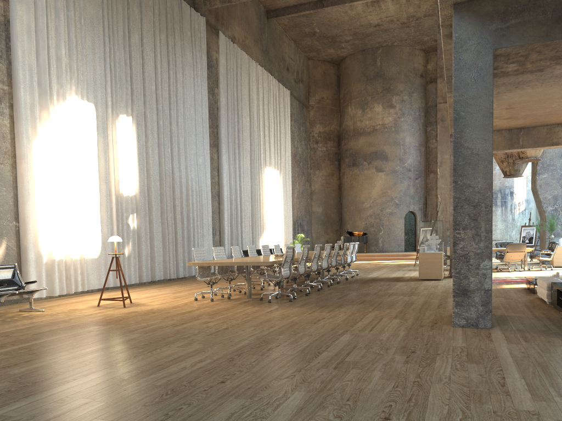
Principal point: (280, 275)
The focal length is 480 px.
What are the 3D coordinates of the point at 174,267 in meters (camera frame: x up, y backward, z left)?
(0.25, -14.51, 3.19)

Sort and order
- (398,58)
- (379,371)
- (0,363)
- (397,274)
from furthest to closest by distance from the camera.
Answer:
1. (398,58)
2. (397,274)
3. (0,363)
4. (379,371)

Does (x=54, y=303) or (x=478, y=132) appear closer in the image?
(x=478, y=132)

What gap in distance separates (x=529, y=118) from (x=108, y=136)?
1009 centimetres

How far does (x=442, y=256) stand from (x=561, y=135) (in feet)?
13.7

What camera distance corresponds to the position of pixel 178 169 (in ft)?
48.5

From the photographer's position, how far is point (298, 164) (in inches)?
1032

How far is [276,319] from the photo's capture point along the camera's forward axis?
6.88 metres

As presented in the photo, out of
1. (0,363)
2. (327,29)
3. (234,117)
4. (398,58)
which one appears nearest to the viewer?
(0,363)

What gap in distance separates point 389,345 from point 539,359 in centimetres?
138

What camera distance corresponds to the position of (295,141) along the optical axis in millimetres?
25754

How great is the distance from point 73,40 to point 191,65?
5.29 m

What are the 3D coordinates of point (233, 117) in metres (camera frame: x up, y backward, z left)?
(6.05, -18.37, 1.81)

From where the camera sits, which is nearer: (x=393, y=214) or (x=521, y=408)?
(x=521, y=408)

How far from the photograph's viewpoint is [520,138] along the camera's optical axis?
40.5 feet

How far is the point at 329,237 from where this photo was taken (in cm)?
2898

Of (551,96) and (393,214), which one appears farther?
(393,214)

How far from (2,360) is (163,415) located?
2559mm

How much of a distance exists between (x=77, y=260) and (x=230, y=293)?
356 centimetres

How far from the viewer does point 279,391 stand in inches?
140

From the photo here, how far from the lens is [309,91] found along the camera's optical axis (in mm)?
28058

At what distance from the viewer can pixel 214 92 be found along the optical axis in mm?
17235

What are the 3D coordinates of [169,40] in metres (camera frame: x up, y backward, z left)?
(6.97, -14.27, 3.29)
